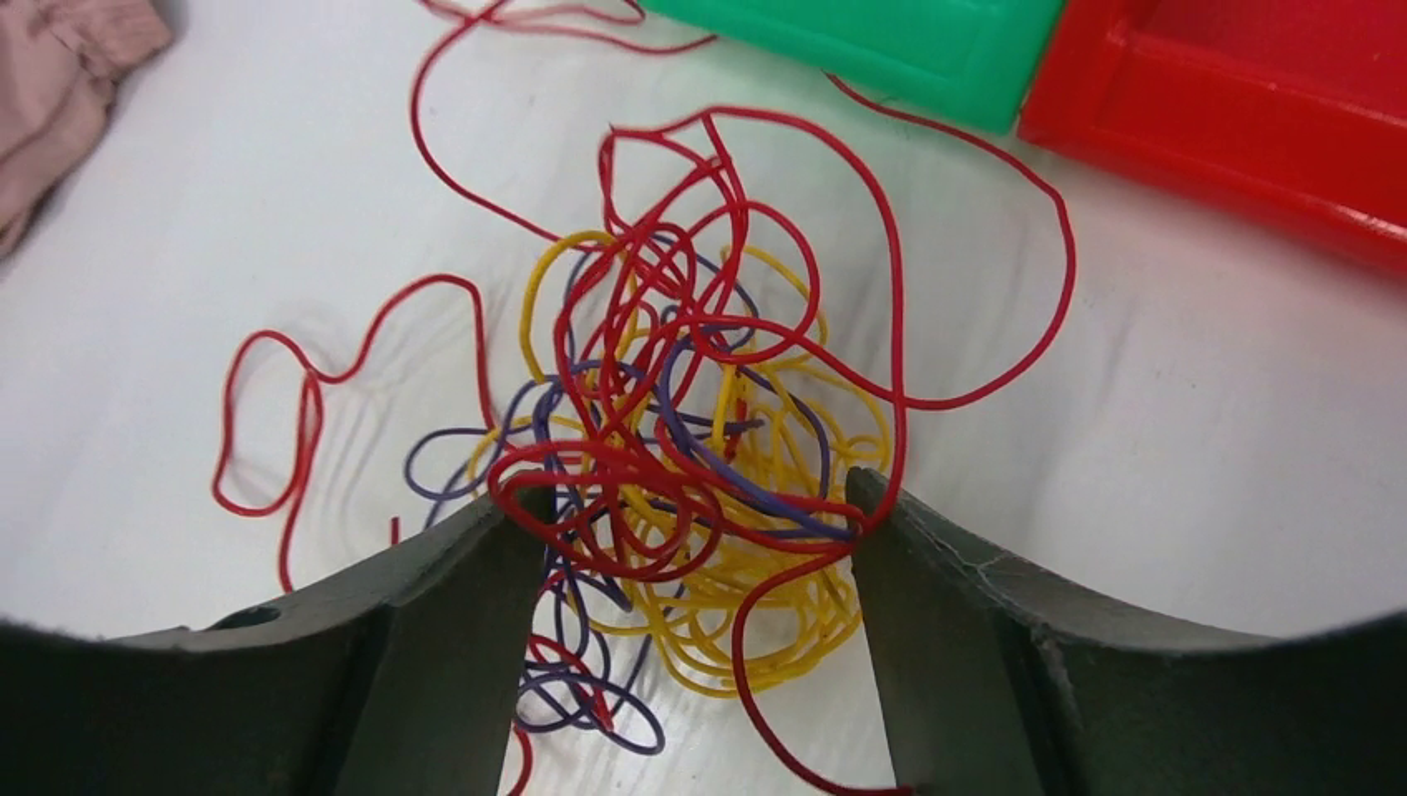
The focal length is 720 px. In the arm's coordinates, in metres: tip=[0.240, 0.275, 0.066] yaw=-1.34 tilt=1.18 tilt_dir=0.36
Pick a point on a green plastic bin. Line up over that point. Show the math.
Green plastic bin: at (944, 53)
Spot straight below the gripper: (755, 511)
Gap right in the picture ≈ 0.059 m
Gap up in the picture ≈ 0.104 m
Picture right, in the arm's axes = (cos(yaw), sin(yaw)) = (cos(-1.34), sin(-1.34)) = (0.229, -0.973)
Picture up, in the arm's axes = (-sin(yaw), cos(yaw)) = (0.973, 0.229)
Move = gap right × picture right + gap up × picture up = 0.059 × (0.229, -0.973) + 0.104 × (0.973, 0.229) = (0.115, -0.034) m
Goal = tip + move = (0.240, 0.275) + (0.115, -0.034) = (0.355, 0.241) m
Distance to move = √(0.115² + (-0.034)²) = 0.120 m
Already lined up (within 0.02 m)? 0.120 ≥ 0.02, so no
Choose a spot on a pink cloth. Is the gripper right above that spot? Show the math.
Pink cloth: at (75, 42)
Spot straight below the gripper: (755, 511)
Gap right in the picture ≈ -0.290 m
Gap up in the picture ≈ 0.210 m
Picture right, in the arm's axes = (cos(yaw), sin(yaw)) = (cos(-1.34), sin(-1.34)) = (0.229, -0.973)
Picture up, in the arm's axes = (-sin(yaw), cos(yaw)) = (0.973, 0.229)
Move = gap right × picture right + gap up × picture up = -0.290 × (0.229, -0.973) + 0.210 × (0.973, 0.229) = (0.138, 0.330) m
Goal = tip + move = (0.240, 0.275) + (0.138, 0.330) = (0.378, 0.605) m
Distance to move = √(0.138² + 0.330²) = 0.358 m
Lined up (within 0.02 m)? 0.358 ≥ 0.02, so no
